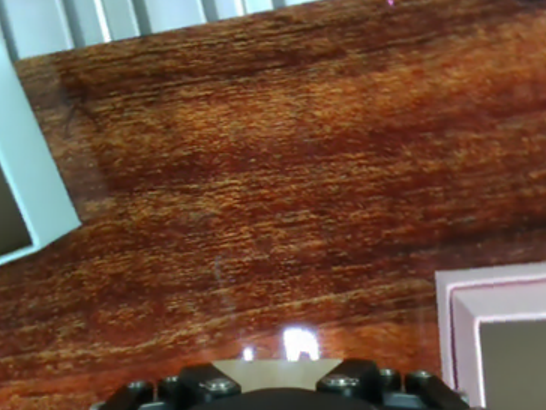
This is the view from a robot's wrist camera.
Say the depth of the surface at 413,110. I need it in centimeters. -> Approximately 40.4 centimeters.
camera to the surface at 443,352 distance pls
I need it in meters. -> Roughly 0.405 meters from the viewpoint.
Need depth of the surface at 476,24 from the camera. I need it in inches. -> Somewhere near 15.6 inches.
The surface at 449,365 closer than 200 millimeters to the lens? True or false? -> False.
